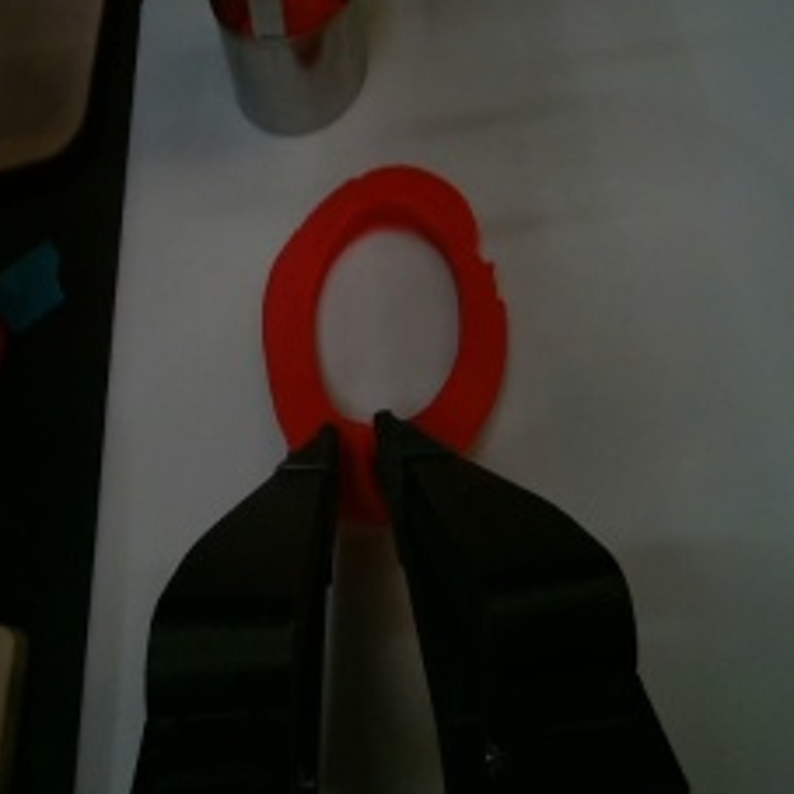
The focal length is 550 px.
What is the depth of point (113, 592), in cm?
16.0
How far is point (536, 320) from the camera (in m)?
0.177
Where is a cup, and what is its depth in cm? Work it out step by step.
Location: (299, 68)
Edges: (217, 25), (357, 15)
Apparent size = √((357 - 217)² + (25 - 15)²) = 140 px
Real size ≈ 4.8 cm
Distance = focal length · real size / apparent size = 550 · 4.8 / 140 = 18.9 cm
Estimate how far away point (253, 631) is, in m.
0.071
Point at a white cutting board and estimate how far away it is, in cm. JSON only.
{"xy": [610, 92], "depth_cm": 20.6}
